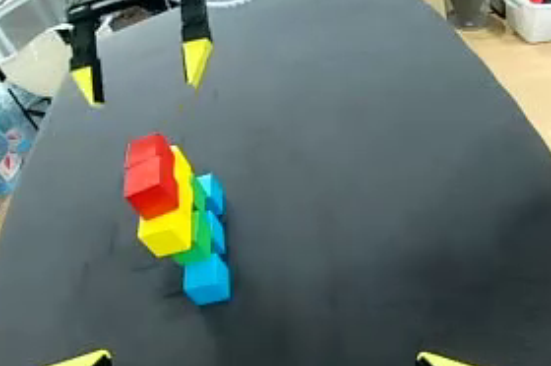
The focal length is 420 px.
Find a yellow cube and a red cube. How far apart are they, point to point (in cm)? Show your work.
Yellow cube: at (166, 233), depth: about 29.9 cm
Red cube: at (152, 193), depth: about 29.0 cm
Gap across the image: about 3.0 cm
Depth gap = 29.9 - 29.0 = 0.9 cm
Distance = sqrt(gap across the image^2 + depth gap^2) = sqrt(3.0^2 + 0.9^2) = 3.1 cm
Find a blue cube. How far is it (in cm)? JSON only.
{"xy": [205, 282], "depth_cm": 32.9}
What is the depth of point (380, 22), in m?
0.548
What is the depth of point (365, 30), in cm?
54.4
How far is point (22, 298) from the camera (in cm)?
42.2
